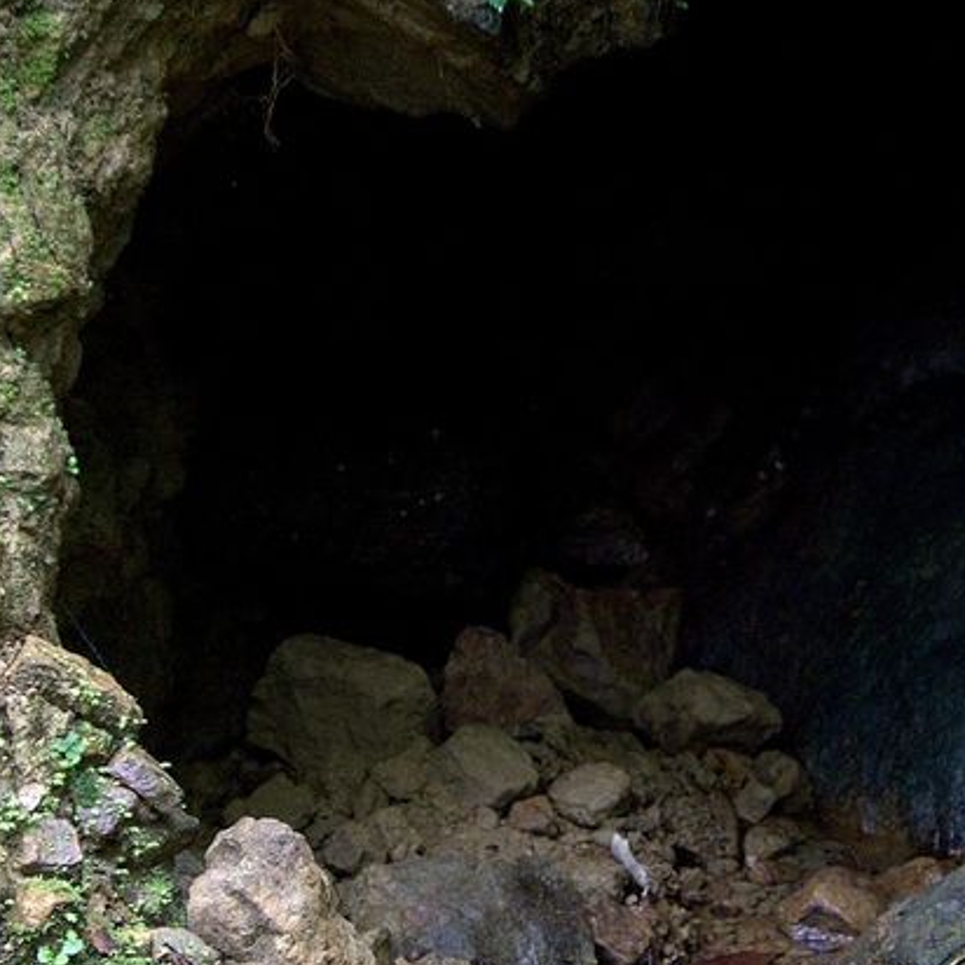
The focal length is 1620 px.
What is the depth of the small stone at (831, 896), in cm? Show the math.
Edge pixels: (783, 905), (882, 905)
True size ≈ 30.1 cm
Size in pixels = 882 - 783 = 99 px
Distance from the camera = focal length · true size / size in pixels = 1620 · 30.1 / 99 = 492.5 cm
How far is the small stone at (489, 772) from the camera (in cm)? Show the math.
Edge pixels: (442, 767), (538, 768)
True size ≈ 31.0 cm
Size in pixels = √((538 - 442)² + (768 - 767)²) = 96 px
Distance from the camera = focal length · true size / size in pixels = 1620 · 31.0 / 96 = 523.1 cm
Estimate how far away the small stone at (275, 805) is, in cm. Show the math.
Edge pixels: (236, 801), (314, 819)
True size ≈ 25.2 cm
Size in pixels = √((314 - 236)² + (819 - 801)²) = 80 px
Distance from the camera = focal length · true size / size in pixels = 1620 · 25.2 / 80 = 510.3 cm
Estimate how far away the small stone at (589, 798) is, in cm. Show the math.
Edge pixels: (547, 794), (630, 794)
True size ≈ 27.0 cm
Size in pixels = 630 - 547 = 83 px
Distance from the camera = focal length · true size / size in pixels = 1620 · 27.0 / 83 = 527.0 cm
